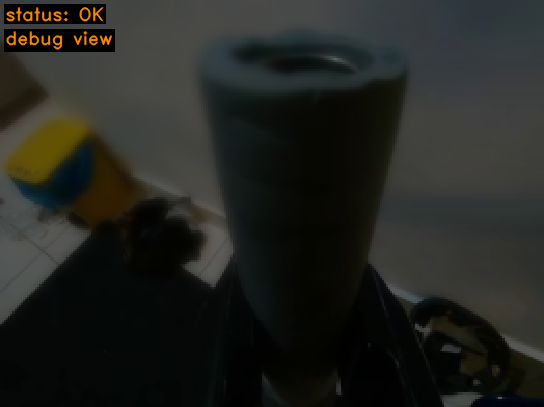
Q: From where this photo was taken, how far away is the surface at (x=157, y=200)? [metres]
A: 0.904 metres
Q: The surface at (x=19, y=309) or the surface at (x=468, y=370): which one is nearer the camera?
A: The surface at (x=468, y=370)
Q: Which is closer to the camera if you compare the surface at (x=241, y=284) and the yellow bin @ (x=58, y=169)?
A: The surface at (x=241, y=284)
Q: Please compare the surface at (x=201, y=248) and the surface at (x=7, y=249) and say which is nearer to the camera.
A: The surface at (x=201, y=248)
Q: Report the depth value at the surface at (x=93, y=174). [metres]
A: 0.912 metres
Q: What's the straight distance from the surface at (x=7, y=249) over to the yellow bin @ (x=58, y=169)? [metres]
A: 0.379 metres
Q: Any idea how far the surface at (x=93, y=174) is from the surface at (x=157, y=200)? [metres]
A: 0.188 metres
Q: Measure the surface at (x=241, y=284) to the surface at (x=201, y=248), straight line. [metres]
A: 0.828 metres
